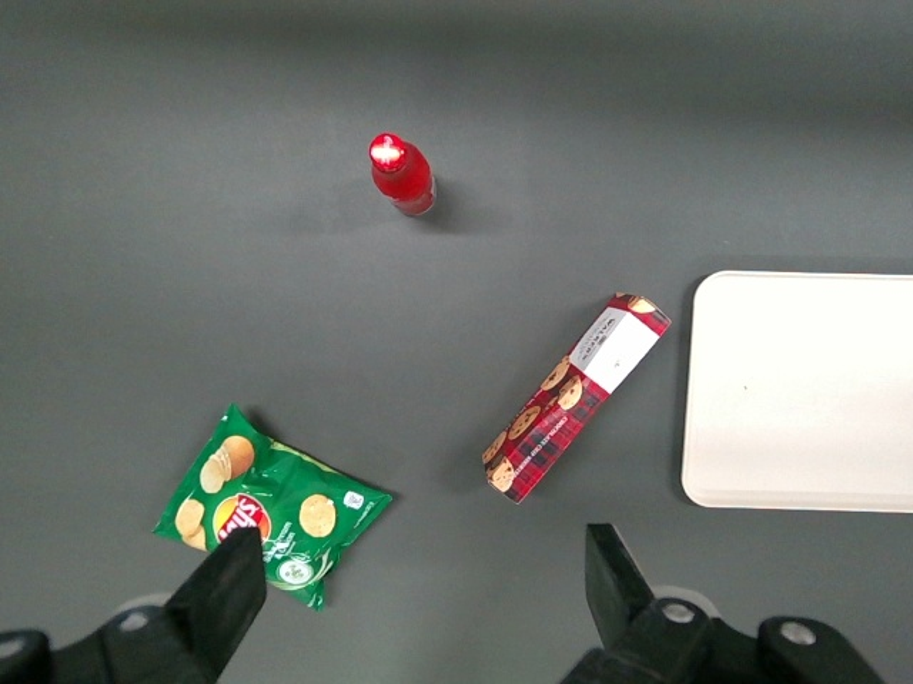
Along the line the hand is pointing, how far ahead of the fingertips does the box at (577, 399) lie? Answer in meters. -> 0.361 m
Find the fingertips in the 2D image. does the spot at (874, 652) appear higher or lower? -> lower
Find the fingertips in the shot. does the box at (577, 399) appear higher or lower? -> higher
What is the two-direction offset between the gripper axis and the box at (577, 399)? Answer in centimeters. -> 12.5 cm right, 5.6 cm down
